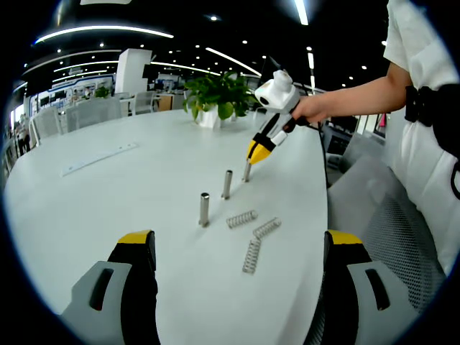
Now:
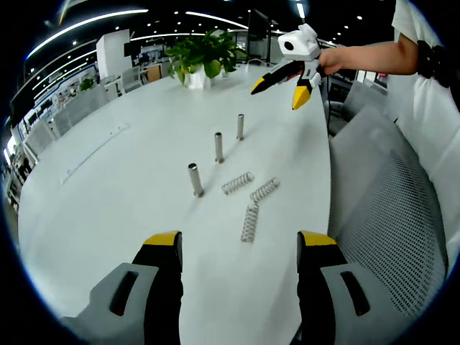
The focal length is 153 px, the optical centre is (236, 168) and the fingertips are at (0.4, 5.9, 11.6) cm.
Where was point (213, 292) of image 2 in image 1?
[213, 315]
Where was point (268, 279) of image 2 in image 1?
[268, 309]
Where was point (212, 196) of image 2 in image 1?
[216, 228]
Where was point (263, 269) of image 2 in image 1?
[263, 298]
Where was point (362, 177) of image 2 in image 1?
[357, 225]
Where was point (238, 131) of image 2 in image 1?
[245, 173]
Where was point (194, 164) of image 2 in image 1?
[206, 193]
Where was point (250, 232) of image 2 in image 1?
[252, 263]
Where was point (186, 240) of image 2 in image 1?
[188, 263]
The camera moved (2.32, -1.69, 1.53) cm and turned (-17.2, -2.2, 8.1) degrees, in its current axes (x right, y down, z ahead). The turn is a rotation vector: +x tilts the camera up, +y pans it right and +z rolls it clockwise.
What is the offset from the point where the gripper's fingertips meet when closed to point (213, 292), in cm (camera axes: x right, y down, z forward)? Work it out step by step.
Same point in image 1: (213, 315)
Lens distortion: too large to triangulate
Depth ≈ 12.7 cm
Right of the camera ≈ -2.5 cm
Down from the camera ≈ 13.9 cm
From the fingertips = (right, down, depth) - fingertips = (-2.5, 13.9, 12.7) - (0.4, 5.9, 11.6) = (-2.9, 8.0, 1.1) cm
Would closing now pinch that exact spot? no
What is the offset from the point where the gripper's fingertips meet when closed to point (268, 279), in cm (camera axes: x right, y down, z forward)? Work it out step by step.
Same point in image 1: (268, 309)
Lens distortion: too large to triangulate
Depth ≈ 13.9 cm
Right of the camera ≈ 3.7 cm
Down from the camera ≈ 13.0 cm
From the fingertips = (right, down, depth) - fingertips = (3.7, 13.0, 13.9) - (0.4, 5.9, 11.6) = (3.3, 7.1, 2.3) cm
Would closing now pinch that exact spot? no
